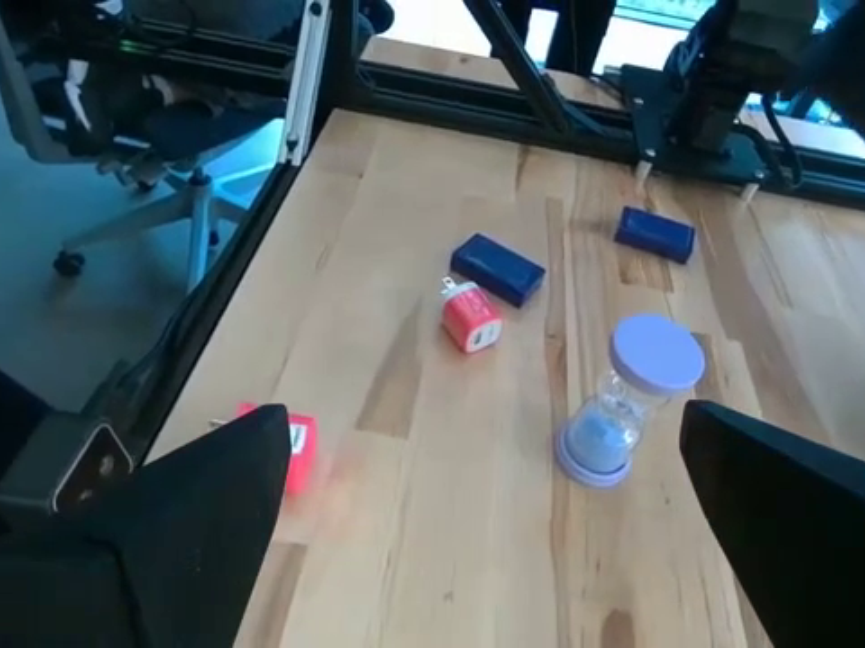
**Turn this picture through a full turn: is the purple sand timer then on the right or left of it?
A. right
B. left**
A.

**Would pushing the red block @ [305, 429] to the right, as seen from the camera, move it toward the purple sand timer?
A. no
B. yes**
B.

